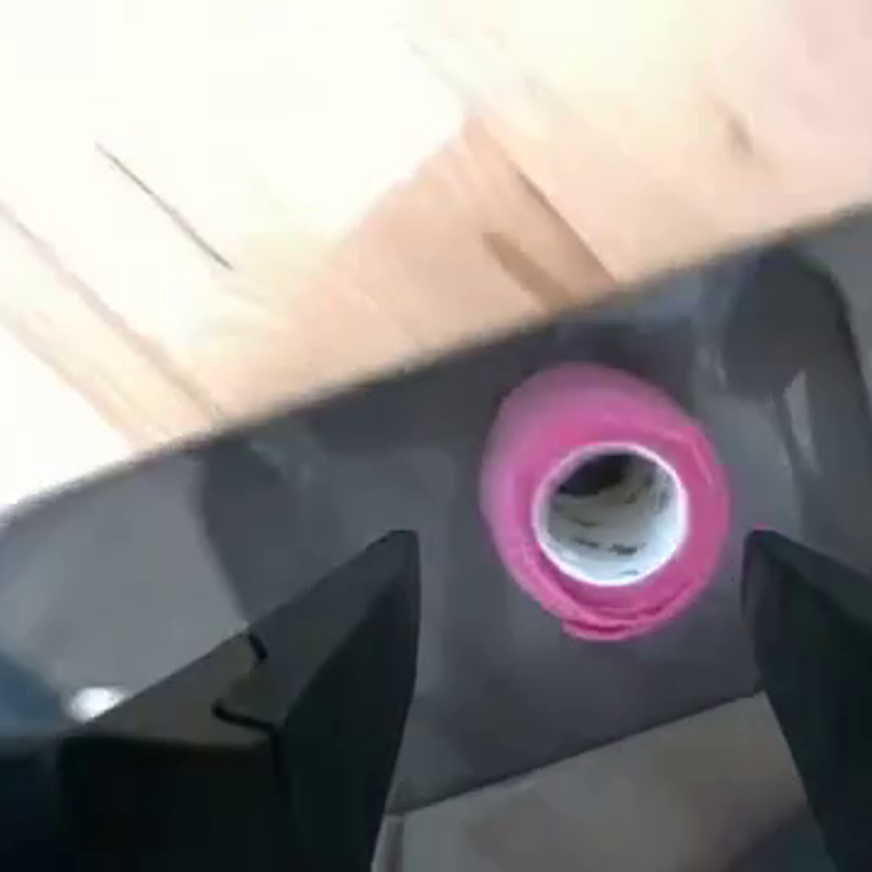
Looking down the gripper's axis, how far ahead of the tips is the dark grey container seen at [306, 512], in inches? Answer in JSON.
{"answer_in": 3.8}
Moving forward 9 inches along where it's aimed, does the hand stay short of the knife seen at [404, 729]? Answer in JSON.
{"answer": null}
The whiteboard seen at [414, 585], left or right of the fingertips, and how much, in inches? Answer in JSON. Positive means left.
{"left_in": null}
